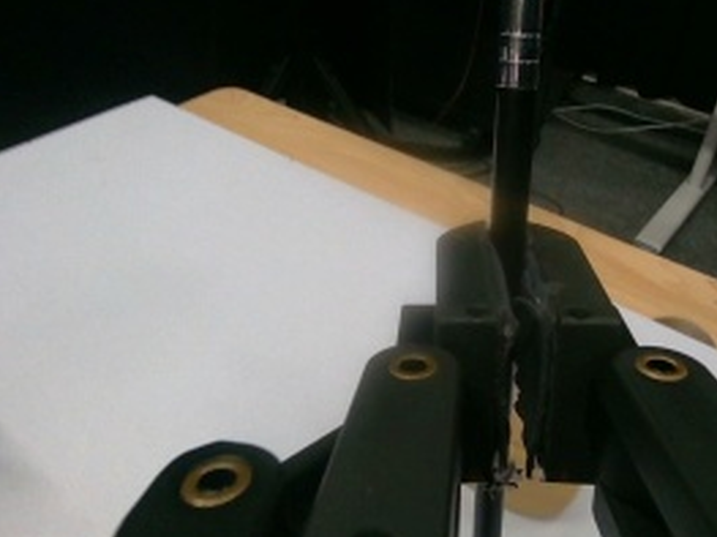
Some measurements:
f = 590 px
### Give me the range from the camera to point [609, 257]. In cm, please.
45.3 cm.

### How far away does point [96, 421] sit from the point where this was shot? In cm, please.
33.7 cm.

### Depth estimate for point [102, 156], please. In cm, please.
54.3 cm.

